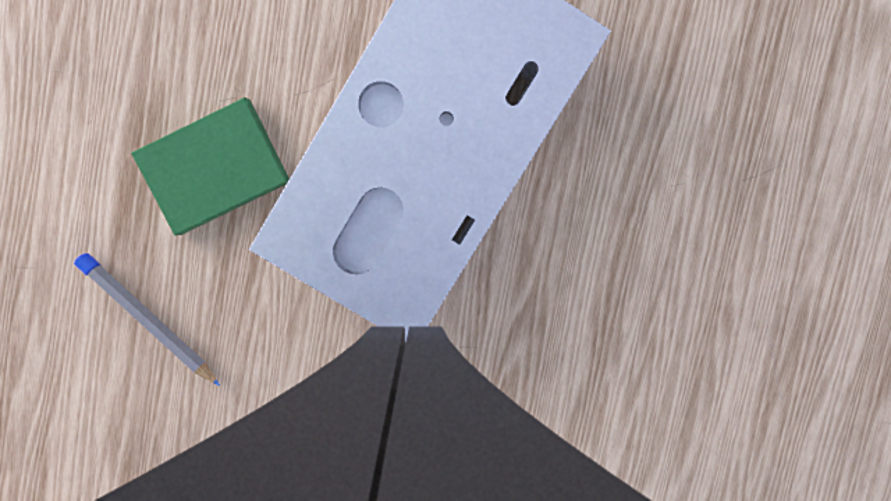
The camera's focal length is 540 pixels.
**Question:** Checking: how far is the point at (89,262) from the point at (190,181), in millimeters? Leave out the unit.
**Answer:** 75

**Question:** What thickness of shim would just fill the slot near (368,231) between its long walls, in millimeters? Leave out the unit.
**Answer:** 24

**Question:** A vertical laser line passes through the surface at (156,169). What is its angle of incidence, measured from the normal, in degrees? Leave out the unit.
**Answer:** 0

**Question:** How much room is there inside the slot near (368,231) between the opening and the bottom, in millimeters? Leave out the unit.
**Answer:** 8

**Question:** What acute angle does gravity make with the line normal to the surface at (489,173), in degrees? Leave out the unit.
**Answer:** 0

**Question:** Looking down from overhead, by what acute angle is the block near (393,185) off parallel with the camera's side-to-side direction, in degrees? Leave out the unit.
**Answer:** 58

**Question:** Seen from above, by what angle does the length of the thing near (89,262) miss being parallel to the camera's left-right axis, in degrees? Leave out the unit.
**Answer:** 45

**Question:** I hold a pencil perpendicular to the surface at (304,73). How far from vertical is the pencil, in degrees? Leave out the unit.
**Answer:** 0

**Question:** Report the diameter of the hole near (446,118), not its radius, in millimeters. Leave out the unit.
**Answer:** 7

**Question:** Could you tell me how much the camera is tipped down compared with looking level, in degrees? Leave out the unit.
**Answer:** 84

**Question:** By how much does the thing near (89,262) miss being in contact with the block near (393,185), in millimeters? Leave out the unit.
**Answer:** 76

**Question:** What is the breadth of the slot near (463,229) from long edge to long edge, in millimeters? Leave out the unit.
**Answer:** 5

